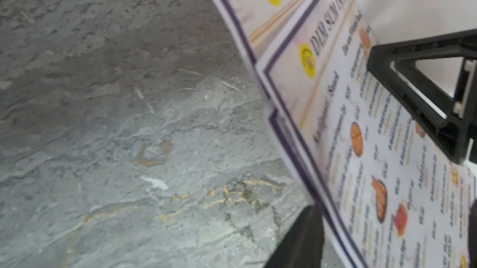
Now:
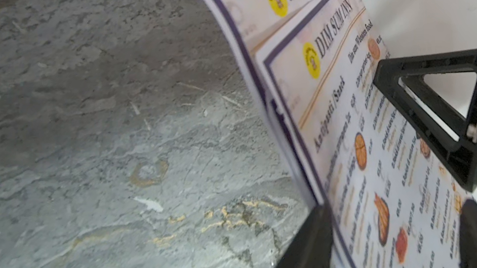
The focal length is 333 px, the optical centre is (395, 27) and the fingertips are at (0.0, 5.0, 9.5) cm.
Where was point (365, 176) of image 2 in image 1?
[362, 161]
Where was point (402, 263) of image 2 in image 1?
[402, 236]
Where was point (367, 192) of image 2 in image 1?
[364, 177]
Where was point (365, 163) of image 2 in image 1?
[362, 150]
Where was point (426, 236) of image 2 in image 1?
[427, 208]
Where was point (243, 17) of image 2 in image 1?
[240, 5]
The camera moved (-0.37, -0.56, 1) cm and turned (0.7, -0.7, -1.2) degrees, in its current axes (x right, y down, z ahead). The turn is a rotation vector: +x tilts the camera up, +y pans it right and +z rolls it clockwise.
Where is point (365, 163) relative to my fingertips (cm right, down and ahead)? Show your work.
In image 1: (362, 150)
Lens distortion: small
Corrected for the turn = (362, 150) rotated by (-0.7, 0.7, 1.2) degrees = (363, 154)
Disparity in y = 154 - 163 = -9 px, too small to triangulate
Depth ≈ 13.8 cm
Right of the camera ≈ -1.2 cm
Down from the camera ≈ 5.3 cm
Offset = (right, down, depth) - fingertips = (-1.2, 5.3, 13.8) - (0.0, 5.0, 9.5) = (-1.2, 0.3, 4.3) cm
If I closed now, would that point be between the fingertips? no
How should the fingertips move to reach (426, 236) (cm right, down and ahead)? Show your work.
In image 1: (427, 208)
Lens distortion: small
Corrected for the turn = (427, 208) rotated by (-0.7, 0.7, 1.2) degrees = (427, 214)
Disparity in y = 214 - 236 = -22 px
Pixels from centre = 214 - 27 = 187 px
Depth = (focal length × move down - pixels from centre × move ahead) / disparity = (333 × (-0.56) - 187 × 1) / (-22) = (-186.48 - 187) / (-22) = -373.48 / (-22) = 17.0 cm
Right of the camera ≈ 1.6 cm
Down from the camera ≈ 10.0 cm
Offset = (right, down, depth) - fingertips = (1.6, 10.0, 17.0) - (0.0, 5.0, 9.5) = (1.6, 5.0, 7.5) cm
If I closed now, would that point be between the fingertips? no
